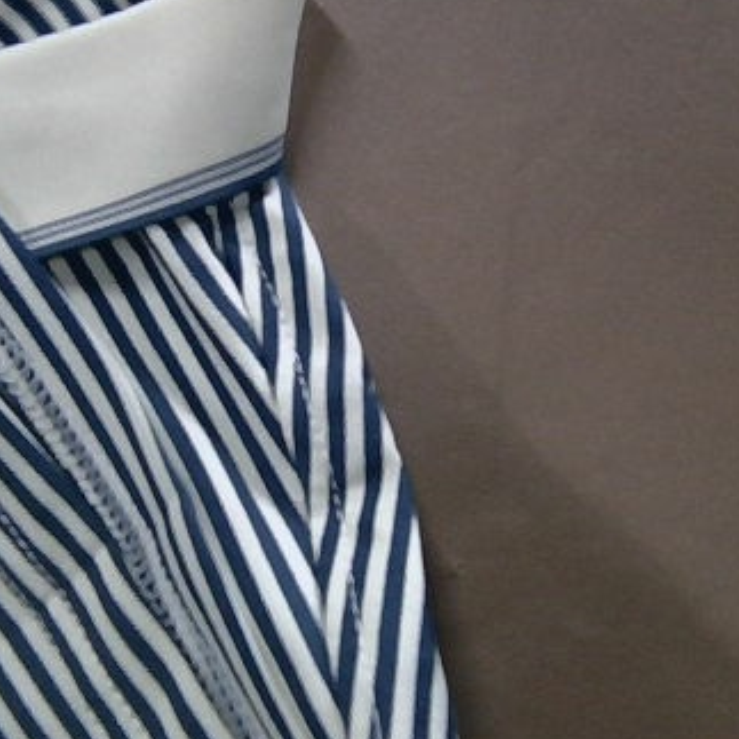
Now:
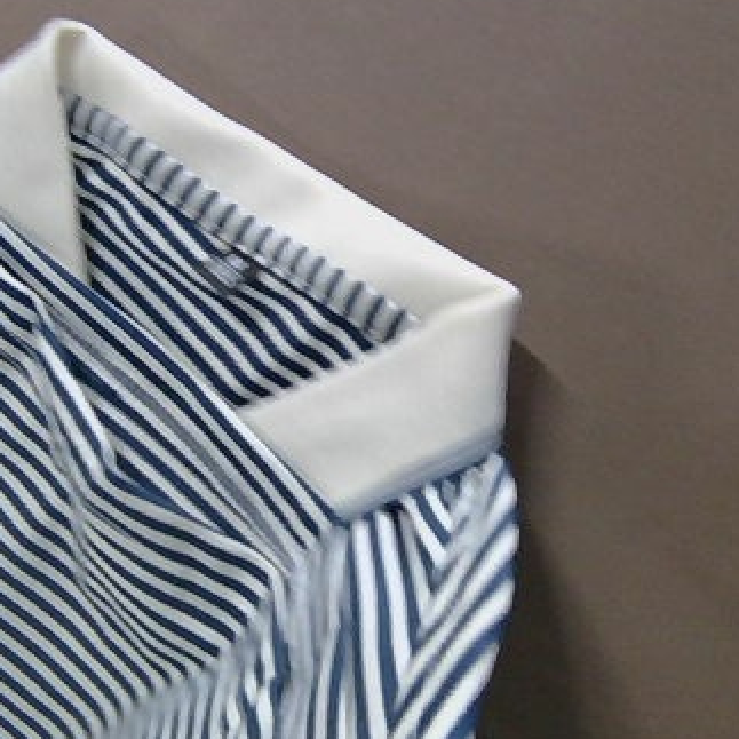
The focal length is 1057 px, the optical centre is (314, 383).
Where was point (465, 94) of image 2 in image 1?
out of view
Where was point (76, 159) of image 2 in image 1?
out of view
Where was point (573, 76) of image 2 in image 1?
out of view
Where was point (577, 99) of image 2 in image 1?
out of view
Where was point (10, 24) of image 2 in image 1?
out of view
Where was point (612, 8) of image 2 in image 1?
out of view
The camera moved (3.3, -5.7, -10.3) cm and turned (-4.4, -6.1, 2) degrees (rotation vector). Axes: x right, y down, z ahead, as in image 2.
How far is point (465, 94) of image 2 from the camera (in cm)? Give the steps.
Same point in image 1: out of view, so can't triangulate
Depth ≈ 28.9 cm
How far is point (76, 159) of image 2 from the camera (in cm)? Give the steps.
Same point in image 1: out of view, so can't triangulate
Depth ≈ 26.8 cm
